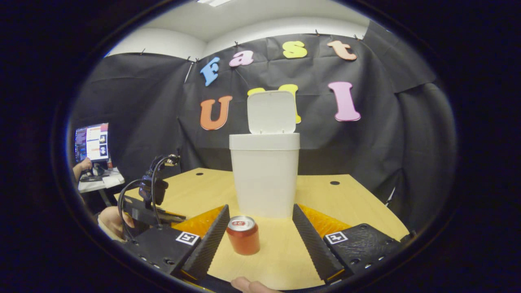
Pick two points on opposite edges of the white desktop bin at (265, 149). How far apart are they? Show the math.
True size ≈ 18.4 cm
Edges: (231, 154), (298, 154)
Size in pixels = 298 - 231 = 67 px
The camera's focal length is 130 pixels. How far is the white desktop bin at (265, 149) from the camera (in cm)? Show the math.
Distance from the camera = focal length · true size / size in pixels = 130 · 18.4 / 67 = 35.7 cm
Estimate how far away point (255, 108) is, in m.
0.512
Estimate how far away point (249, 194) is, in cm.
37.6
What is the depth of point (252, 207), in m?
0.383
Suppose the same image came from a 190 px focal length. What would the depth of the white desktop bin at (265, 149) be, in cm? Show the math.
Distance from the camera = focal length · true size / size in pixels = 190 · 18.4 / 67 = 52.2 cm
